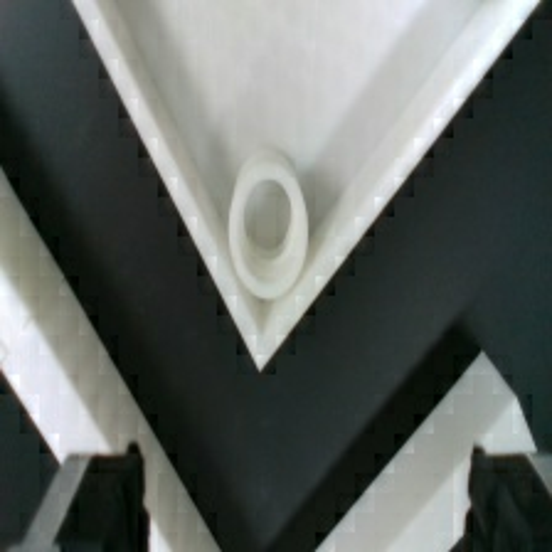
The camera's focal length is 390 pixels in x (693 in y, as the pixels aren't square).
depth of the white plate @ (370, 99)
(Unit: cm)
Approximately 17.3 cm
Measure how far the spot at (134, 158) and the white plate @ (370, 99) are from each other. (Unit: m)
Approximately 0.106 m
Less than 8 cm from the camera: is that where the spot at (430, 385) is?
No
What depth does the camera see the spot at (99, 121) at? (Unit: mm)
Approximately 170 mm
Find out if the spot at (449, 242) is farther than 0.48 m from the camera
No
